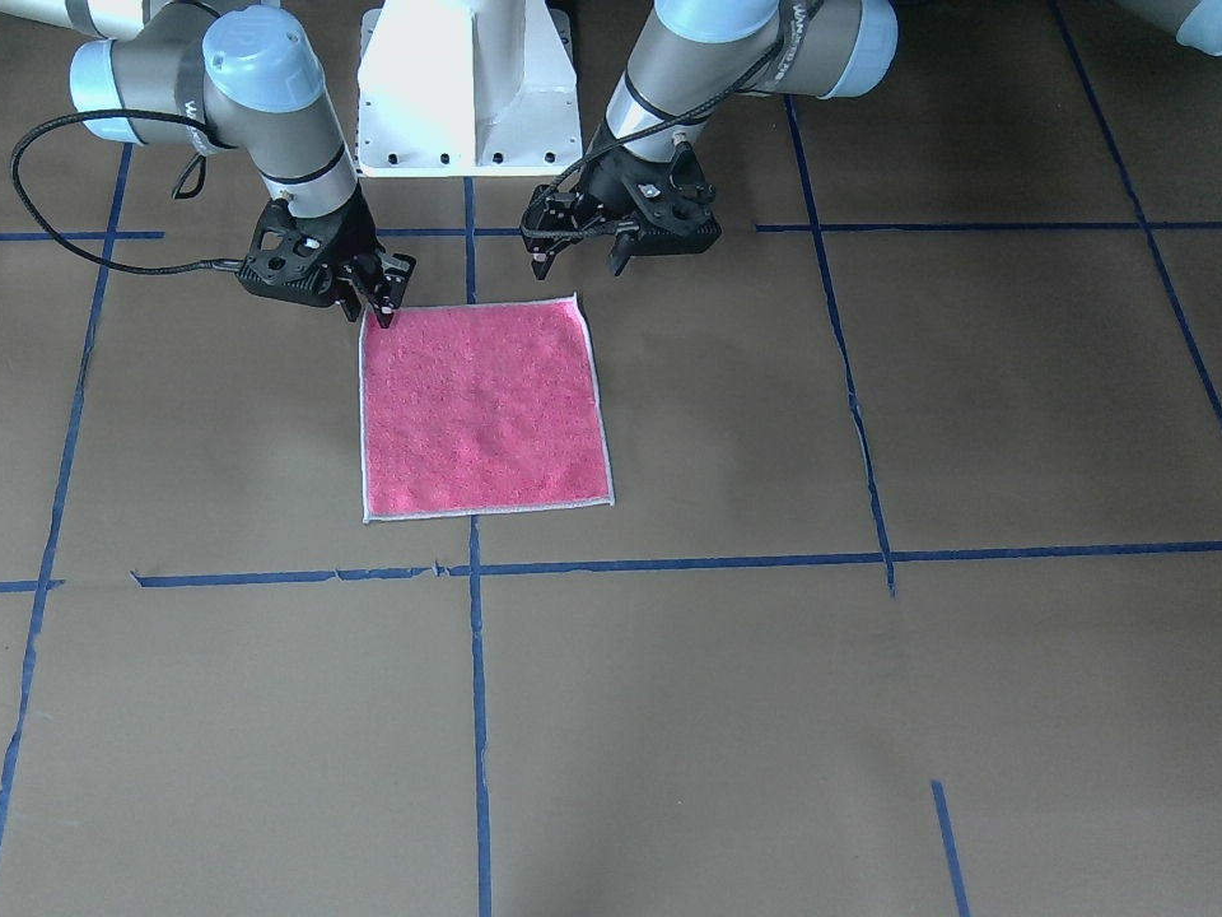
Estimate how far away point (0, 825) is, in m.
0.727
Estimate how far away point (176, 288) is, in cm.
94.7
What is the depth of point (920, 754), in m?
0.781
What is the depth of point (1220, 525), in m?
0.887
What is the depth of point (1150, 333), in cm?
97.8
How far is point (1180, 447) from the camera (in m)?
0.921
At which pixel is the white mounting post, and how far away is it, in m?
(444, 87), 1.004 m
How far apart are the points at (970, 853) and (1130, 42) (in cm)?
108.9
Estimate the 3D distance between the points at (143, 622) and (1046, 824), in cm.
82.2
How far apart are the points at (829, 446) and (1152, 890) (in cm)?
46.9
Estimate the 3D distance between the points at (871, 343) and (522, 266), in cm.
39.3
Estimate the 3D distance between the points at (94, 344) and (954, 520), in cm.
89.9
